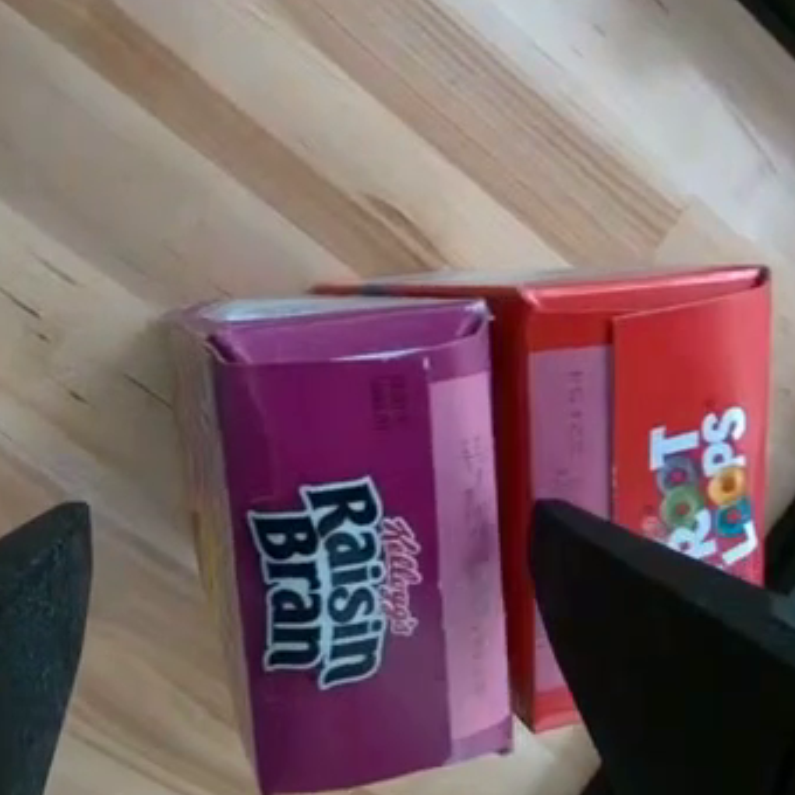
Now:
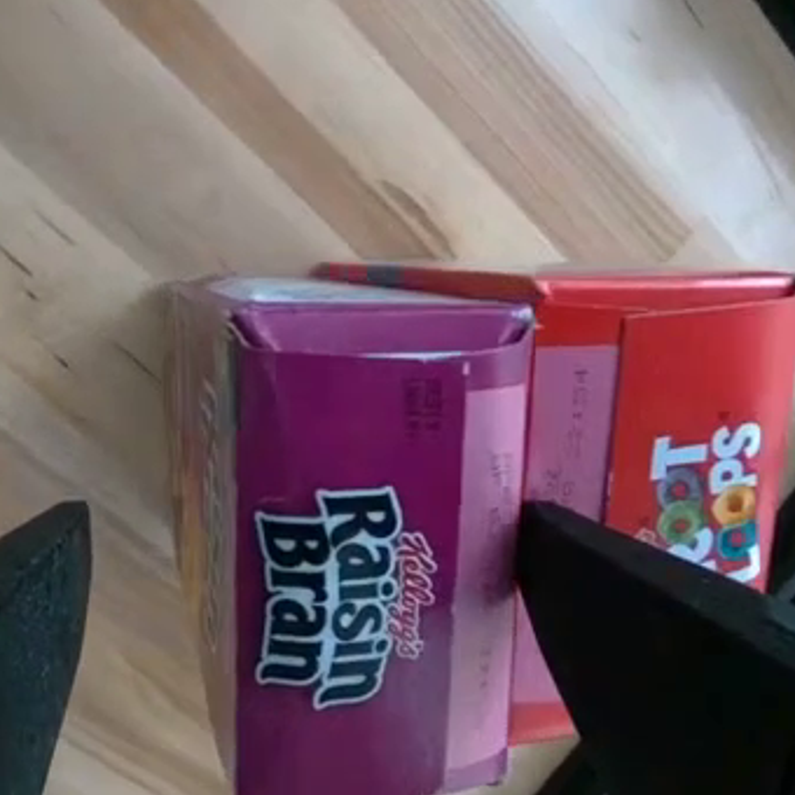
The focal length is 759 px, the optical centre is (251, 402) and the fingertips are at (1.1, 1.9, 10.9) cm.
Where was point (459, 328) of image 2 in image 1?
[419, 326]
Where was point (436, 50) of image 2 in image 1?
[404, 66]
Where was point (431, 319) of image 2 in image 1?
[393, 320]
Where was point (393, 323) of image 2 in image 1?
[358, 328]
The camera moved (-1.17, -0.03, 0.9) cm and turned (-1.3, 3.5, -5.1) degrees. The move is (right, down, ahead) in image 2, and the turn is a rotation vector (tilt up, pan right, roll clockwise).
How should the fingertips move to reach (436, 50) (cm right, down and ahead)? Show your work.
Match in image 1: (404, 66)
Lens distortion: small
Without the rotation = (404, 66) rotated by (1.3, -3.5, 5.1) degrees = (387, 62)
Shift in x = 387 − 436 = -49 px
Pixels from centre = 387 − 251 = 136 px
Depth = (focal length × move right − pixels from centre × move ahead) / shift = (759 × (-1.17) − 136 × 0.9) / (-49) = (-888.03 − 122.4) / (-49) = -1010.43 / (-49) = 20.6 cm
Right of the camera = (x − centre x) × depth / focal length = (436 − 251) × 20.6 / 759 = 5.0 cm
Down from the camera = (y − centre y) × depth / focal length = (50 − 402) × 20.6 / 759 = -9.6 cm
From the fingertips = (right, down, depth) − fingertips = (5.0, -9.6, 20.6) − (1.1, 1.9, 10.9) = (3.9, -11.5, 9.7) cm
Would the fingertips close on that exact spot? no
